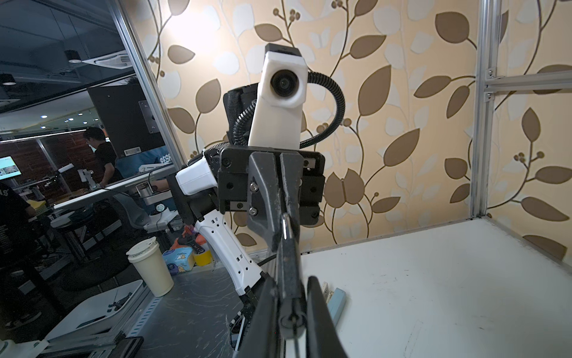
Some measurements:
[request] When you look at this photo, can you tell me which of the two, the surface at (215, 27) or the surface at (84, 310), is positioned farther away from the camera that took it?
[reply] The surface at (84, 310) is deeper.
[request] What's the straight distance from the surface at (84, 310) over to the surface at (342, 167)? Report lengths in cm. Roughly is fine.
[reply] About 149 centimeters.
[request] dist the surface at (215, 27) to the surface at (394, 160)? Report lengths in cm. Roughly is fine.
[reply] roughly 71 centimeters
[request] What's the camera's distance to the surface at (342, 167)? Report lengths in cm. Roughly is fine.
[reply] 73 centimeters.
[request] How long would a straight line from the surface at (349, 47) to the surface at (366, 121) be? Report lengths in cm. Roughly is fine.
[reply] 22 centimeters or so.
[request] Range to the surface at (394, 160)? Report lengths in cm. Roughly is fine.
[reply] The camera is 72 centimeters from the surface at (394, 160).
